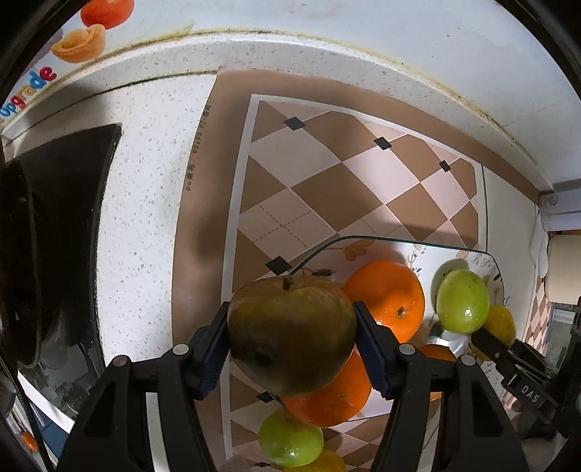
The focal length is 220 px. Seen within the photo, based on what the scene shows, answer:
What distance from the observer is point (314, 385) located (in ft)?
0.266

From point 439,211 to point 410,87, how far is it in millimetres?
129

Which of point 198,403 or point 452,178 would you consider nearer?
point 198,403

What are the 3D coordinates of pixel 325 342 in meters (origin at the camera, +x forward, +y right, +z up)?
(0.076, 0.013, -0.036)

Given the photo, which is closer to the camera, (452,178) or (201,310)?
(201,310)

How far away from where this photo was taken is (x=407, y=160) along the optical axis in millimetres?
181

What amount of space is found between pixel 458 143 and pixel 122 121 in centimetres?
37.4

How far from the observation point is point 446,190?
0.614 ft

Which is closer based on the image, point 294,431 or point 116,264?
point 294,431

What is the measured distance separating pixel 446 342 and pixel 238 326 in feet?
0.730

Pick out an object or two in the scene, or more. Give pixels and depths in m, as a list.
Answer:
- oranges (387,301): 0.119 m

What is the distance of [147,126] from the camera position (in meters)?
0.152

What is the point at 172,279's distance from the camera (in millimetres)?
156

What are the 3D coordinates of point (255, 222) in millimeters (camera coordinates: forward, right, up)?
(164, -27, 18)

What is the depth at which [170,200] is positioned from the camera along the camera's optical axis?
156mm

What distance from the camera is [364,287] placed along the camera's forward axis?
12.7 cm

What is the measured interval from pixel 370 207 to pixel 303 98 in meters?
0.115

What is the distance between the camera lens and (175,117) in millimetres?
155
